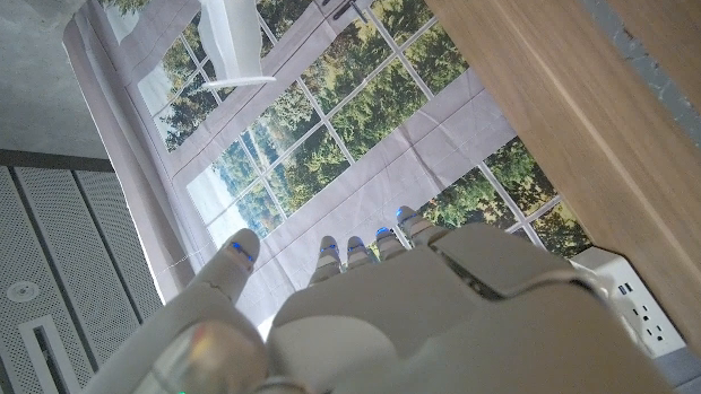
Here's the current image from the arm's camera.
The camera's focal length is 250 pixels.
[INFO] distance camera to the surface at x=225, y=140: 25.0 in
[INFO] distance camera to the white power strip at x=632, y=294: 14.3 in
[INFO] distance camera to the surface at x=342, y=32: 21.9 in
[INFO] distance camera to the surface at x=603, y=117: 10.9 in
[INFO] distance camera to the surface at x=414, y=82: 20.4 in
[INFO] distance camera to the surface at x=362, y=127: 21.3 in
